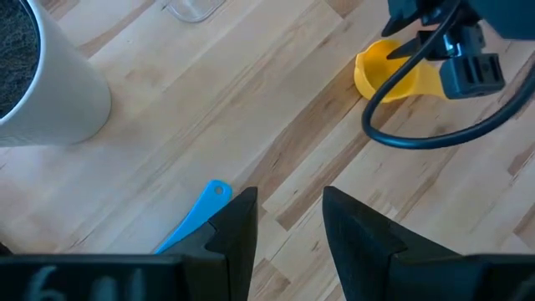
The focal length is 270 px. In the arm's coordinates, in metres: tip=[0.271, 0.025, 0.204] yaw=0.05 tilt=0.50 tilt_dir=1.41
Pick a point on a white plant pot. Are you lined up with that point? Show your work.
White plant pot: at (58, 115)
Where the gripper would land: (258, 193)
Offset right in the picture ~ -0.171 m
Offset up in the picture ~ 0.064 m
Picture right, in the arm's axes = (cos(yaw), sin(yaw)) = (cos(0.05), sin(0.05)) = (0.999, 0.050)
Picture up, in the arm's axes = (-sin(yaw), cos(yaw)) = (-0.050, 0.999)
Move = offset right * picture right + offset up * picture up = -0.171 * (0.999, 0.050) + 0.064 * (-0.050, 0.999) = (-0.174, 0.055) m
New position = tip + move = (0.271, 0.025) + (-0.174, 0.055) = (0.097, 0.080) m
Length of the move = sqrt((-0.174)**2 + 0.055**2) = 0.182 m
Lined up (within 0.02 m)? 0.182 >= 0.02, so no
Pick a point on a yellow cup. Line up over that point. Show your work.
Yellow cup: at (376, 68)
Where the gripper would land: (258, 193)
Offset right in the picture ~ 0.146 m
Offset up in the picture ~ 0.155 m
Picture right, in the arm's axes = (cos(yaw), sin(yaw)) = (cos(0.05), sin(0.05)) = (0.999, 0.050)
Picture up, in the arm's axes = (-sin(yaw), cos(yaw)) = (-0.050, 0.999)
Move = offset right * picture right + offset up * picture up = 0.146 * (0.999, 0.050) + 0.155 * (-0.050, 0.999) = (0.138, 0.162) m
New position = tip + move = (0.271, 0.025) + (0.138, 0.162) = (0.409, 0.187) m
Length of the move = sqrt(0.138**2 + 0.162**2) = 0.213 m
Lined up already (within 0.02 m)? 0.213 >= 0.02, so no
